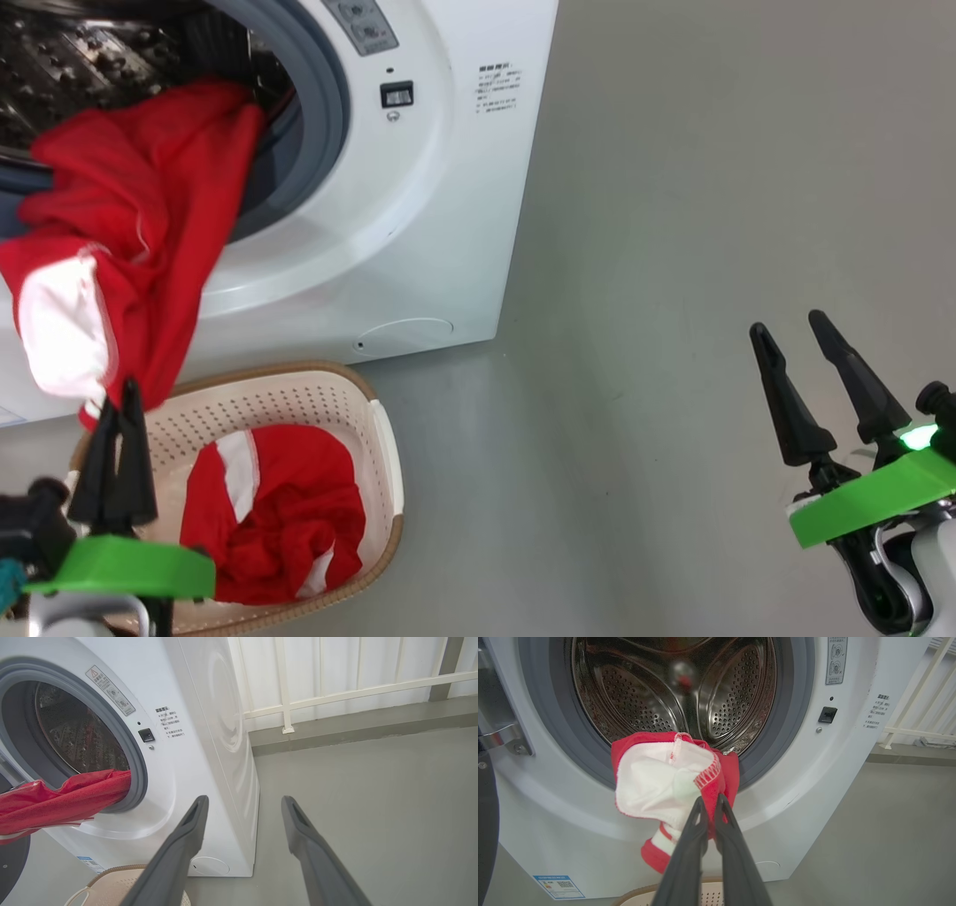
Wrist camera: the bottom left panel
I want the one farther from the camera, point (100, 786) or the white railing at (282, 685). white railing at (282, 685)
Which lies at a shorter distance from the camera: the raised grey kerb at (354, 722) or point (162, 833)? point (162, 833)
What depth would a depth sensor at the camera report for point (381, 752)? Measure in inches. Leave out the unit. 32.5
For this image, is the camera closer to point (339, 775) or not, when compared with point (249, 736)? yes
